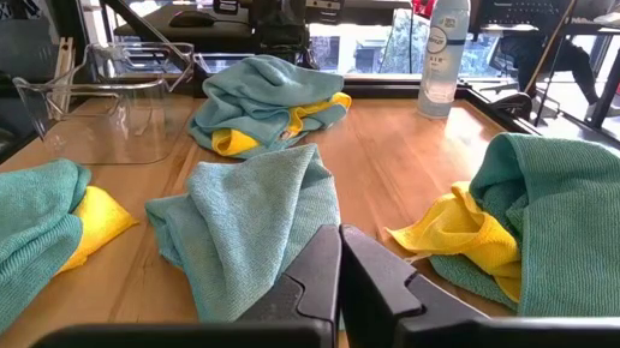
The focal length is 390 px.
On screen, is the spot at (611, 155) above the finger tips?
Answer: yes
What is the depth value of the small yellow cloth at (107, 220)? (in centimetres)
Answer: 36.3 cm
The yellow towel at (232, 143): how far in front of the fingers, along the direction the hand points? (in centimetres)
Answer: 39.0 cm
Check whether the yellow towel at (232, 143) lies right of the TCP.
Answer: no
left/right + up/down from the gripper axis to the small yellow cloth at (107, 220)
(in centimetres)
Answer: left by 19.6 cm, down by 11.2 cm
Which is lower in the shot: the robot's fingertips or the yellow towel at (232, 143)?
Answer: the robot's fingertips
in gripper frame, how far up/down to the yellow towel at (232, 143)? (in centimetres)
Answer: down by 8.3 cm
